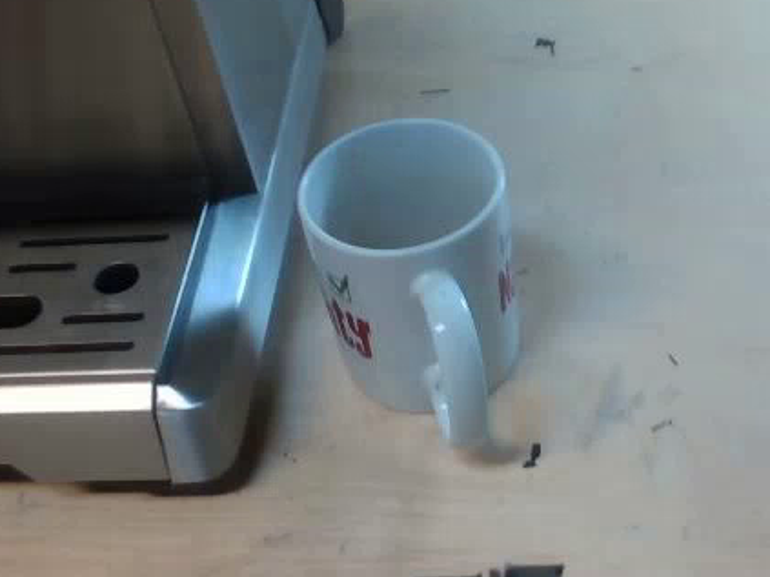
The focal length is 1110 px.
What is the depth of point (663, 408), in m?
0.472
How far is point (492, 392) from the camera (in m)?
0.485
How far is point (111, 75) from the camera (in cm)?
46.0
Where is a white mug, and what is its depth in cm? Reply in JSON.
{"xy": [405, 263], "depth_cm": 41.1}
